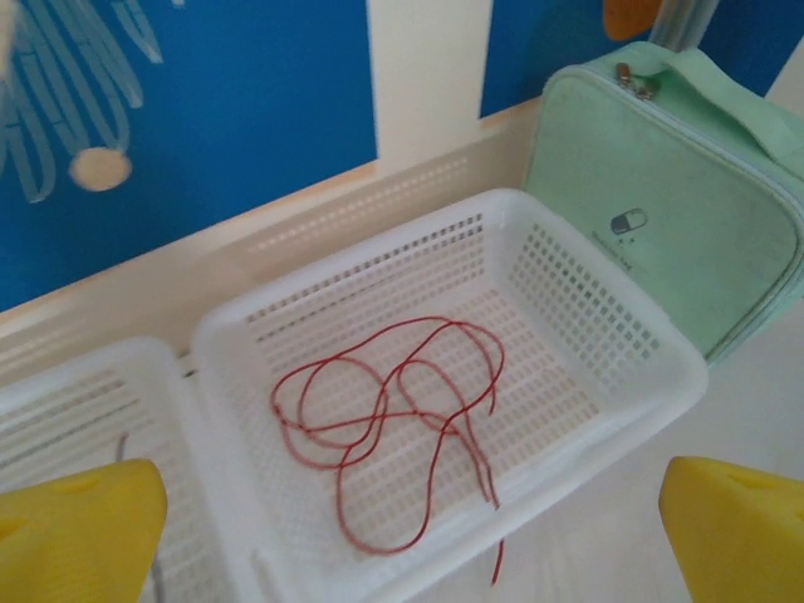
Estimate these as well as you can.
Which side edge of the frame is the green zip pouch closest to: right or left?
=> Right
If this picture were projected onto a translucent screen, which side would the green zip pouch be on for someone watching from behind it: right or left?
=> Left
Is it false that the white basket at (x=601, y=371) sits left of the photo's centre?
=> Yes
